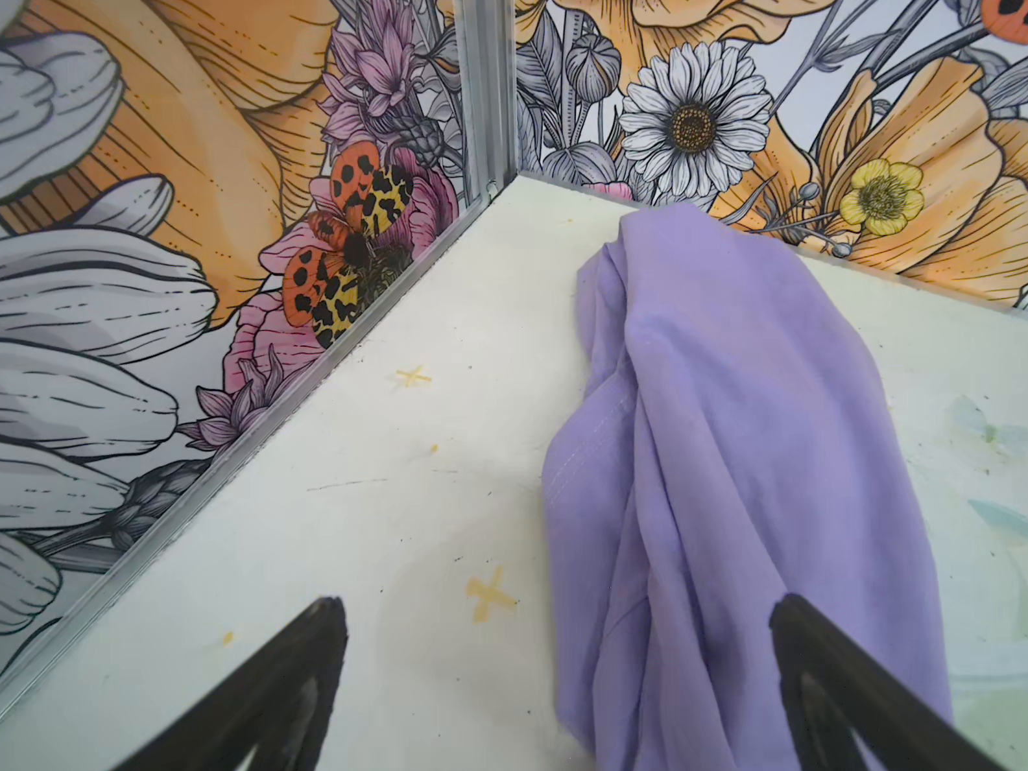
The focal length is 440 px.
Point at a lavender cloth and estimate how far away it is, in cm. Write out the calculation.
Location: (725, 479)
Endpoints: (545, 502), (908, 480)
Span in the image = √((908 − 545)² + (502 − 480)²) = 364 px
True span ≈ 16.8 cm
Distance = focal length × true span ÷ span in the image = 440 × 16.8 ÷ 364 = 20.3 cm
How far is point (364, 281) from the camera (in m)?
0.363
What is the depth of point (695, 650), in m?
0.159
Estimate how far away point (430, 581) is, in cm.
20.7
